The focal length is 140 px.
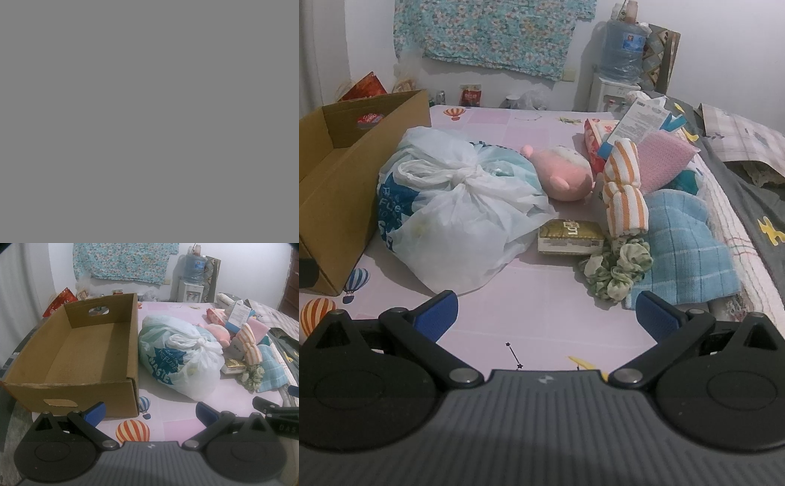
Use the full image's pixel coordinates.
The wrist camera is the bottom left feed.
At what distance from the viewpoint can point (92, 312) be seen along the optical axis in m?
0.439

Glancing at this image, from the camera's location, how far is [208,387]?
286 millimetres

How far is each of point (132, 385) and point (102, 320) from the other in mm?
380

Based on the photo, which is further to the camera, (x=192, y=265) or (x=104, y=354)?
(x=192, y=265)

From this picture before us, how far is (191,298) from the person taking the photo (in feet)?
5.220

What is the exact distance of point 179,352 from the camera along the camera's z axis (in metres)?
0.289

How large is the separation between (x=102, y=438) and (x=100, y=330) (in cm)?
45.4

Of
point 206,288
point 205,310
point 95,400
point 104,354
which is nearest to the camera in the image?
point 95,400

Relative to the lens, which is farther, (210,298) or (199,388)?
(210,298)

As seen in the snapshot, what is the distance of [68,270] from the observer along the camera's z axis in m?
1.104

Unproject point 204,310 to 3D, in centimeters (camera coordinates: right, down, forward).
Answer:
(27.1, -32.7, 64.0)

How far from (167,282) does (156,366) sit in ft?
5.864

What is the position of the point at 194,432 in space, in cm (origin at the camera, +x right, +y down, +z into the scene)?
(8.4, 11.5, 25.2)

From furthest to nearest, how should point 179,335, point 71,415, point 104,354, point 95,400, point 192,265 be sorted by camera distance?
point 192,265 > point 104,354 > point 179,335 > point 95,400 > point 71,415

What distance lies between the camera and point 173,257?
133.8 centimetres

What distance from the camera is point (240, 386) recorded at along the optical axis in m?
0.338

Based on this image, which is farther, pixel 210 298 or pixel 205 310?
pixel 210 298

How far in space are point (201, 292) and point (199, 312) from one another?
4.069ft

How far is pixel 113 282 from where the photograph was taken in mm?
1526

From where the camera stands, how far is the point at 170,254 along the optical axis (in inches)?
51.14

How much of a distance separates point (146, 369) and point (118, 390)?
0.173 metres

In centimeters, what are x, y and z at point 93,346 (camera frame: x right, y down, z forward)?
(-17.7, -8.2, 39.7)

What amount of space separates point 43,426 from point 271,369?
49.7cm
